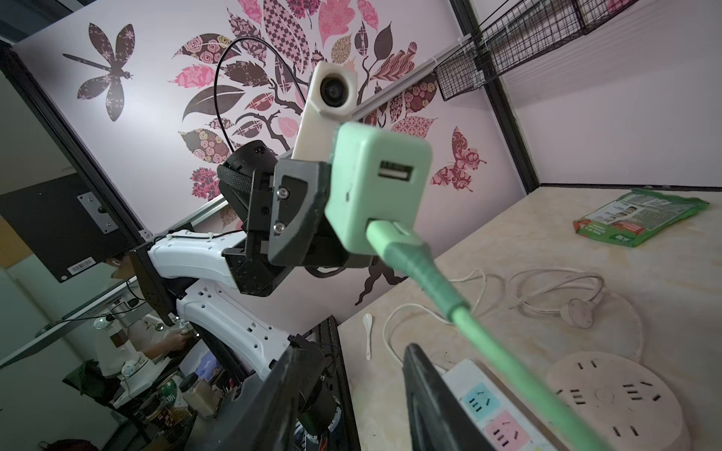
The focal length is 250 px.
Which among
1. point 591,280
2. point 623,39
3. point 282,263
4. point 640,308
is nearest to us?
point 282,263

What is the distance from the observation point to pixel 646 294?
34.9 cm

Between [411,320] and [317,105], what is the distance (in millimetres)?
498

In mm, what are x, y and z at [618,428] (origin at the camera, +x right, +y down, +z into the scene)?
(251, 188, 237)

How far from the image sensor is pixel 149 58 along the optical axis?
2.016 feet

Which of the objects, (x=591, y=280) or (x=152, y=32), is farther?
(x=152, y=32)

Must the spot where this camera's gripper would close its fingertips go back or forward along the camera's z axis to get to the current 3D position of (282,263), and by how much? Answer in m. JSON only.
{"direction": "forward", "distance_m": 0.064}

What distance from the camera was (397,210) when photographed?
84 mm

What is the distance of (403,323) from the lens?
55.9cm

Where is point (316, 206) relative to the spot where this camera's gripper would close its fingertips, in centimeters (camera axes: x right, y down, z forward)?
(-1.4, -5.4, 1.7)

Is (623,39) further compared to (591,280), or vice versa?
(623,39)

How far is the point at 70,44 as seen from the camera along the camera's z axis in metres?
0.588

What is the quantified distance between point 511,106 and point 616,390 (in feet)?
2.323

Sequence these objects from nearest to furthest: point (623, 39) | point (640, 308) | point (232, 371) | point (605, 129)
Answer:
point (640, 308) < point (623, 39) < point (605, 129) < point (232, 371)

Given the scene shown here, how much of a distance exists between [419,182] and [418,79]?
0.709 meters

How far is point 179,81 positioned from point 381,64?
0.521m

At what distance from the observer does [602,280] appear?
38.3cm

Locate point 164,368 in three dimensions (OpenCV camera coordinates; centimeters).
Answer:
(-77.8, 60.4, 105.5)

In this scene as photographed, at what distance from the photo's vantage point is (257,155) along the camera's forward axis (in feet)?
0.842

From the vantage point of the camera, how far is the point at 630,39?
462mm

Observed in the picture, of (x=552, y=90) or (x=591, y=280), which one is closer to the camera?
(x=591, y=280)

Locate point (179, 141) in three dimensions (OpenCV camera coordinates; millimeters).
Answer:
(-437, -173, 646)

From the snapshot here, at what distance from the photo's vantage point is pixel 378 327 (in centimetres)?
59.7

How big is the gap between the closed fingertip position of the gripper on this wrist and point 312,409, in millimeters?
385

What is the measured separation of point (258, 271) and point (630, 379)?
1.328 feet

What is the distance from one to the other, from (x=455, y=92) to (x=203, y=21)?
0.673m

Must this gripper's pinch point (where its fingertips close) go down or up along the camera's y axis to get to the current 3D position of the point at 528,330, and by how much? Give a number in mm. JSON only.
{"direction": "down", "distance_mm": 119}
